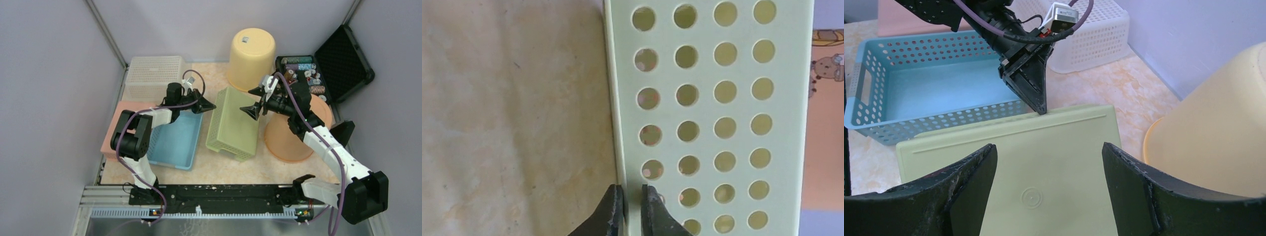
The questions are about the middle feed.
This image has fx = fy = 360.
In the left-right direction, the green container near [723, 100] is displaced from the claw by 38 millimetres right.
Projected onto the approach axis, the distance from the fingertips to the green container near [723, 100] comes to 29 millimetres.
